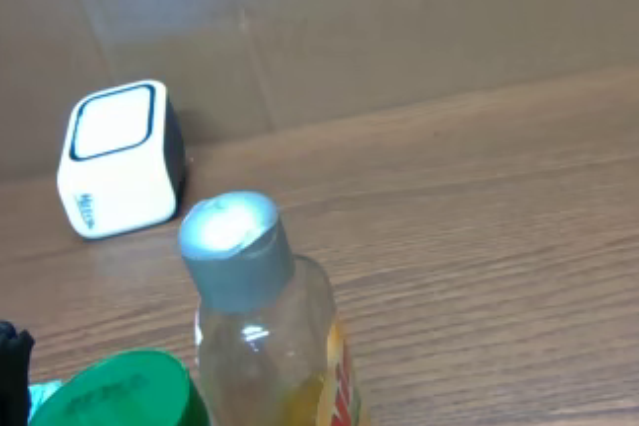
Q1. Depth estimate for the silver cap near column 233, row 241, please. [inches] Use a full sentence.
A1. The silver cap near column 233, row 241 has a depth from the camera of 7.2 in.

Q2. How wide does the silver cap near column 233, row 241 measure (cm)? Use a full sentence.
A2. The true width of the silver cap near column 233, row 241 is 2.9 cm.

